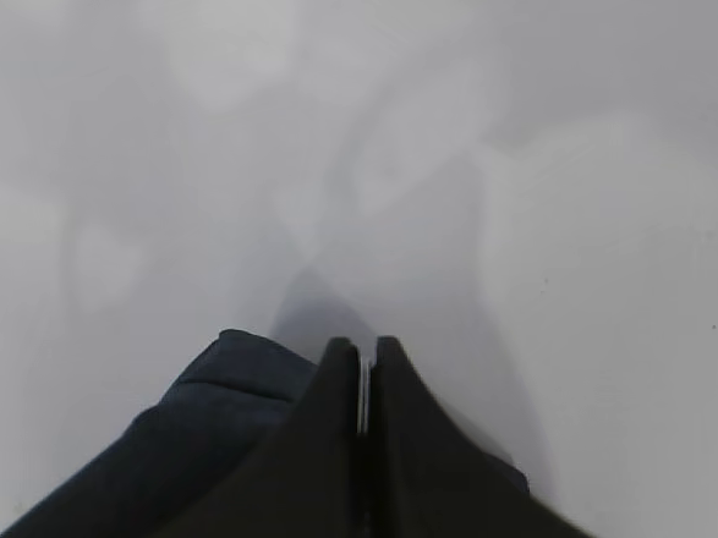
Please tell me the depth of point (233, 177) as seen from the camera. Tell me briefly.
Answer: Approximately 290 mm.
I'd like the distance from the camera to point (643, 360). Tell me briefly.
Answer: Looks like 210 mm.
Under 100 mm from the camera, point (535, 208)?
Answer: No
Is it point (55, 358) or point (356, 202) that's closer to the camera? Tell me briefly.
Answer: Point (356, 202).
